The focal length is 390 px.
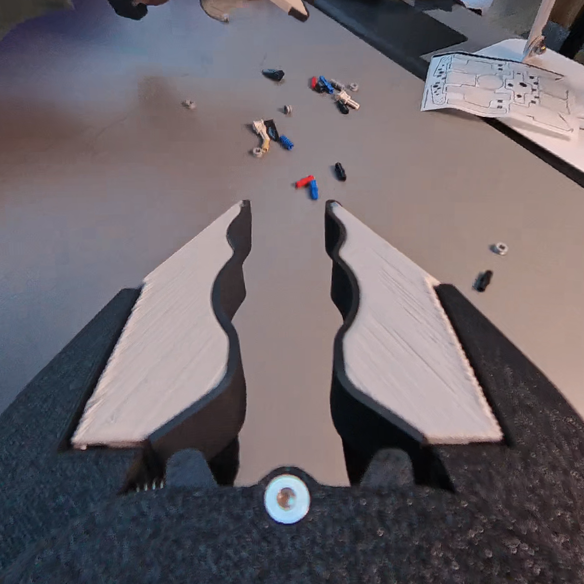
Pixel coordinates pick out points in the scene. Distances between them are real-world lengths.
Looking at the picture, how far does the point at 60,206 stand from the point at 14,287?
63 mm

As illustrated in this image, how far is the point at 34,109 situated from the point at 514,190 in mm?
386

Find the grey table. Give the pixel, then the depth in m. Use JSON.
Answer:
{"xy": [25, 284], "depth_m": 0.225}

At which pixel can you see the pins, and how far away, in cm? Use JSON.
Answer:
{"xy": [306, 182], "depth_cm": 27.9}

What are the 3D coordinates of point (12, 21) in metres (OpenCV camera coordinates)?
(-0.200, -0.196, 0.260)

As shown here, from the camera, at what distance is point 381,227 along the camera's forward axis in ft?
0.874

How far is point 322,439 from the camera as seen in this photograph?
0.196 metres

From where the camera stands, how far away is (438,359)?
0.258 feet

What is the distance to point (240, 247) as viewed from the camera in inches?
4.69

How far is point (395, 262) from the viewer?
0.337 feet

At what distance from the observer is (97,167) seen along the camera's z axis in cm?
27.7

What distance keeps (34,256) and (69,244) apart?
0.064 feet

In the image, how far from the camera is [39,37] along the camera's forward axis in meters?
0.359

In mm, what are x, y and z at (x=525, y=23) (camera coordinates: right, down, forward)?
(1239, -1437, 1925)

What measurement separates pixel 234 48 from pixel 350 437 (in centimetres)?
40.9

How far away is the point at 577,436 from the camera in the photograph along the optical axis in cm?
6.7
